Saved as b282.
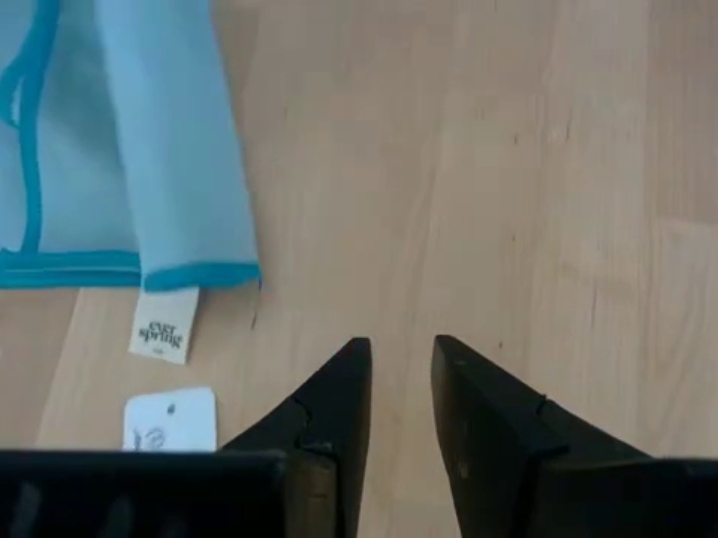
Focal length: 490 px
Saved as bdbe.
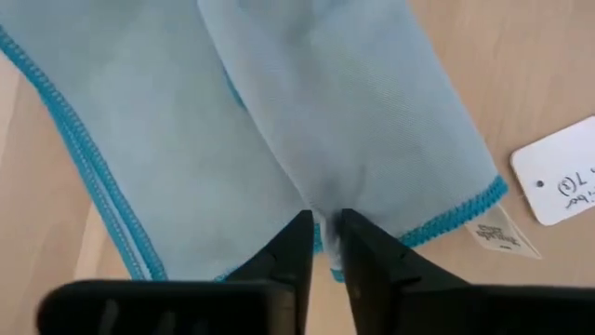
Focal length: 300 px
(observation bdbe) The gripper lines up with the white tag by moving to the right.
